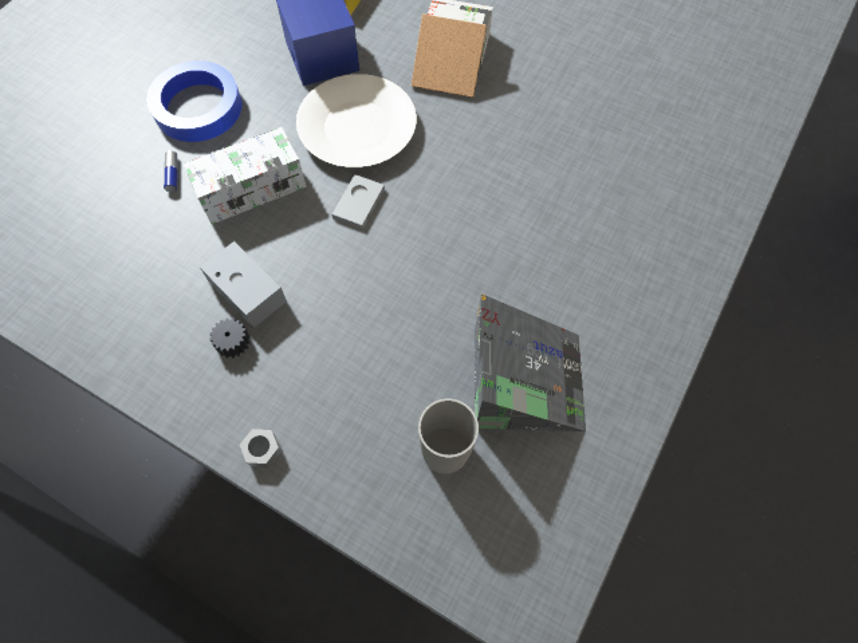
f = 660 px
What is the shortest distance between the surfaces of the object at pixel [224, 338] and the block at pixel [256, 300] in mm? ~7 millimeters
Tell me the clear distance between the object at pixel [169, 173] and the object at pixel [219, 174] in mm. ~21 millimeters
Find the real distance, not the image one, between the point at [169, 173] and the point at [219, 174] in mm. ~85 millimeters
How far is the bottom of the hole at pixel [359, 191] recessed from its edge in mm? ~4 millimeters
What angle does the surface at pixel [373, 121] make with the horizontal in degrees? ~0°
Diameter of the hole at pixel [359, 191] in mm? ~19 millimeters
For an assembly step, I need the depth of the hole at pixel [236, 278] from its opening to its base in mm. ~3 millimeters
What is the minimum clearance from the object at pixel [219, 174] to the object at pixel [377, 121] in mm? ~18 millimeters
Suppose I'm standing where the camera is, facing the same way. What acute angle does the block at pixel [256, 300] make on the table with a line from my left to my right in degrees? ~45°
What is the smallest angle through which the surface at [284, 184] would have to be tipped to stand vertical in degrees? ~0°
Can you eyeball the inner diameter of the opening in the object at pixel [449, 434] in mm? ~48 millimeters
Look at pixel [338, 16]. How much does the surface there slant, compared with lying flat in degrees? ~0°
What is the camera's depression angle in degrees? ~65°
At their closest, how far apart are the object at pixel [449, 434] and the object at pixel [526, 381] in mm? ~10 millimeters
